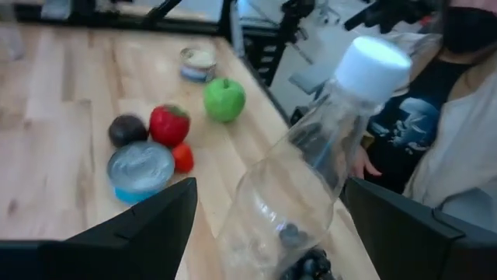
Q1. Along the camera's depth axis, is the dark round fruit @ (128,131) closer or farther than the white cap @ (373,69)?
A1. farther

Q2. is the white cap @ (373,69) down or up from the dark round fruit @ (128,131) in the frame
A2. up

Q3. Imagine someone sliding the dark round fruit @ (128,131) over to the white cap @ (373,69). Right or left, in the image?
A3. right

